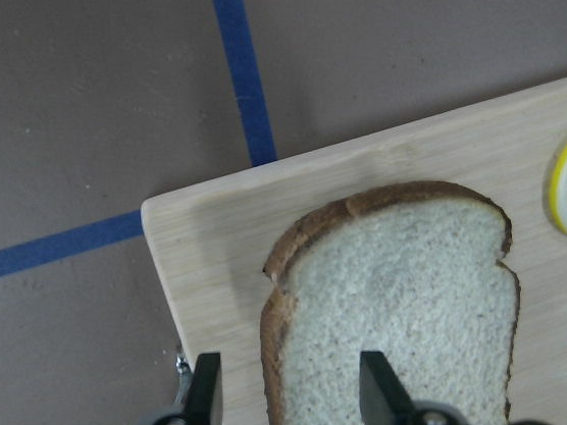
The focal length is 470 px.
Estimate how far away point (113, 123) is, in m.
0.161
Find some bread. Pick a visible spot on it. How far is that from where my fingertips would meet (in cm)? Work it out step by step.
Where the fingertips would meet: at (289, 378), depth ≈ 16.0 cm
Bread: at (392, 269), depth ≈ 17.2 cm
Forward = object depth − fingertip depth = 17.2 − 16.0 = 1.2 cm
Right of the fingertips ≈ 3.8 cm
Down from the fingertips ≈ -3.5 cm
Total distance = √(forward² + right² + down²) = √(1.2² + 3.8² + (-3.5)²) = 5.3 cm
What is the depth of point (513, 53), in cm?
18.3
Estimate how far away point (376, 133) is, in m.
0.180
